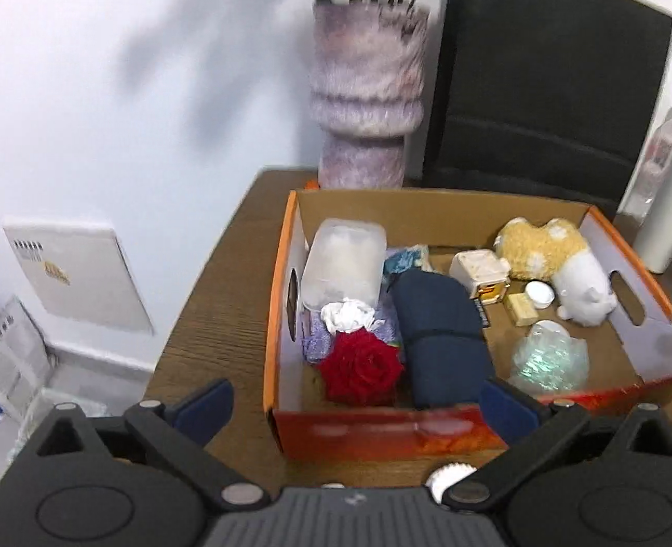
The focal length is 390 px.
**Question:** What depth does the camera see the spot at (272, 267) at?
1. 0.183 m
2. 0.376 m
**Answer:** 2.

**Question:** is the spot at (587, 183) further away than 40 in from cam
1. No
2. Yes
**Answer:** 1.

